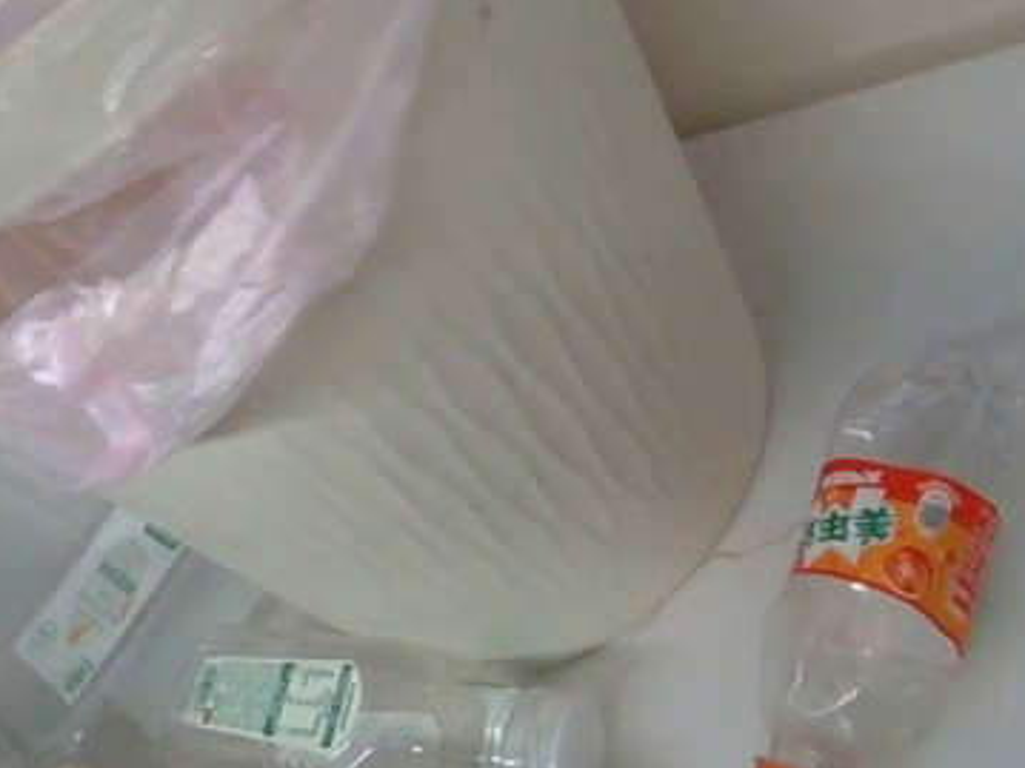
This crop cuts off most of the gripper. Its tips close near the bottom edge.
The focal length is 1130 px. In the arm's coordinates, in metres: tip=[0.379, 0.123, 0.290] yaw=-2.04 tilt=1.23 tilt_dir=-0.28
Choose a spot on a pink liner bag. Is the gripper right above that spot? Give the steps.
Pink liner bag: pixel (7, 221)
Spot straight below the gripper: below the image
Gap right in the image ≈ -0.110 m
Gap up in the image ≈ 0.126 m
Image right, in the arm's axes = (cos(yaw), sin(yaw)) = (cos(-2.04), sin(-2.04)) = (-0.452, -0.892)
Image up, in the arm's axes = (-sin(yaw), cos(yaw)) = (0.892, -0.452)
Move = gap right × image right + gap up × image up = -0.110 × (-0.452, -0.892) + 0.126 × (0.892, -0.452) = (0.162, 0.041) m
Goal = tip + move = (0.379, 0.123) + (0.162, 0.041) = (0.541, 0.164) m
Length of the move = √(0.162² + 0.041²) = 0.167 m
Lined up (within 0.02 m)? 0.167 ≥ 0.02, so no
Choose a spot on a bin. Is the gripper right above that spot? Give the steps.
Bin: pixel (438, 309)
Spot straight below the gripper: below the image
Gap right in the image ≈ -0.065 m
Gap up in the image ≈ 0.155 m
Image right, in the arm's axes = (cos(yaw), sin(yaw)) = (cos(-2.04), sin(-2.04)) = (-0.452, -0.892)
Image up, in the arm's axes = (-sin(yaw), cos(yaw)) = (0.892, -0.452)
Move = gap right × image right + gap up × image up = -0.065 × (-0.452, -0.892) + 0.155 × (0.892, -0.452) = (0.168, -0.012) m
Goal = tip + move = (0.379, 0.123) + (0.168, -0.012) = (0.547, 0.111) m
Length of the move = √(0.168² + (-0.012)²) = 0.168 m
Lined up (within 0.02 m)? 0.168 ≥ 0.02, so no
